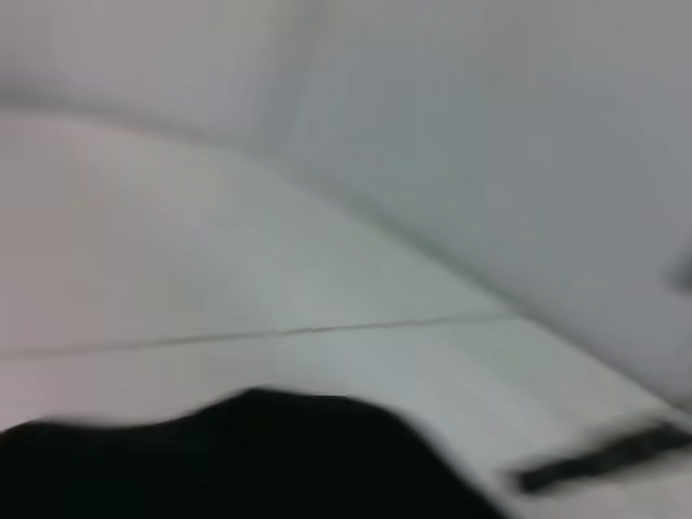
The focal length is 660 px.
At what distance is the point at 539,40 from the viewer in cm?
91.2

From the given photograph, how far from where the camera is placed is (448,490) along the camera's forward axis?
396 millimetres

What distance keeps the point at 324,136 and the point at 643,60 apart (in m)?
0.502

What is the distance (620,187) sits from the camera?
85.6 centimetres

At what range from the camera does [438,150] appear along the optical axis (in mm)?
1008

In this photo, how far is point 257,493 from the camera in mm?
325

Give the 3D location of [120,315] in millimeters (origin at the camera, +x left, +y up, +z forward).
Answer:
(142, -34, 432)

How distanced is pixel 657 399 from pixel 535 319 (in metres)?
0.165

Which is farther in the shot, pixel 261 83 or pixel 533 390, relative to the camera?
pixel 261 83

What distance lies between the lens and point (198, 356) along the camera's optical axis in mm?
428

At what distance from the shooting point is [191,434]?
348 millimetres

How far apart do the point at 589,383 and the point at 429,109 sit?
0.490 meters

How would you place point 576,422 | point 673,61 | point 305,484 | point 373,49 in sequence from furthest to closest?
1. point 373,49
2. point 673,61
3. point 576,422
4. point 305,484

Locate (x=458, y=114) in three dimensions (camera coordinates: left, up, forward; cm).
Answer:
(-17.9, 22.2, 98.5)

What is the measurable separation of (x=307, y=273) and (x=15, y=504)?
1.335ft

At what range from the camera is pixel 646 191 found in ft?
2.748

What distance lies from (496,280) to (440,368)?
40.6 centimetres

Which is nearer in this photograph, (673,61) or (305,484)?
(305,484)

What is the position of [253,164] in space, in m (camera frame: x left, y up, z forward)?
(0.125, 0.144, 0.968)

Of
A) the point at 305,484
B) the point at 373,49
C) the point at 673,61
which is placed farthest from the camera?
the point at 373,49

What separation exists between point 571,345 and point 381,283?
0.880 ft

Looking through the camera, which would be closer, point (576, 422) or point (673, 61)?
point (576, 422)

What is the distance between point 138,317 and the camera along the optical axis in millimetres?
439
